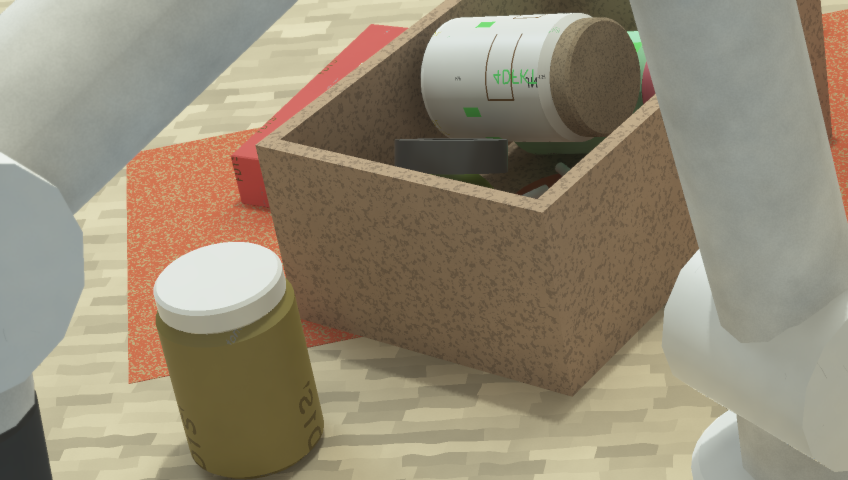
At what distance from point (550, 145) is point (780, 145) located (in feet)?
1.516

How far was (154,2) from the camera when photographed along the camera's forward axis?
834mm

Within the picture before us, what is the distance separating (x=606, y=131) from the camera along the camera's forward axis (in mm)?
1386

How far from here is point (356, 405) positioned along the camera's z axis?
1337 mm

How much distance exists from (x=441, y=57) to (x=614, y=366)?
0.225 m

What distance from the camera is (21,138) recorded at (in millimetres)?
821

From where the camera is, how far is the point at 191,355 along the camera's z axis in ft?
4.098

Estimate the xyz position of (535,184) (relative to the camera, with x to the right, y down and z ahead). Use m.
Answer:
(0.070, -0.035, 1.495)

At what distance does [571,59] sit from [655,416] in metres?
0.217

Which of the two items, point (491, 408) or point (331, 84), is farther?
point (331, 84)

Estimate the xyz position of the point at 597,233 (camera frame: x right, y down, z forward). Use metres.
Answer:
(0.094, -0.004, 1.295)

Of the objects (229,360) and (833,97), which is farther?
(833,97)

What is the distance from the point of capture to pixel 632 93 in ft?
4.601

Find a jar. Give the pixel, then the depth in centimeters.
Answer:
[530, 77], 137.3 centimeters

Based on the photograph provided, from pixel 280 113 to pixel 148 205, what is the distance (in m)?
0.106

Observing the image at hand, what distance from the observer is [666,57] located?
101.7 cm

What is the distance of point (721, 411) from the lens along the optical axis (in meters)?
1.276

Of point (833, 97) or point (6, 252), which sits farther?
point (833, 97)
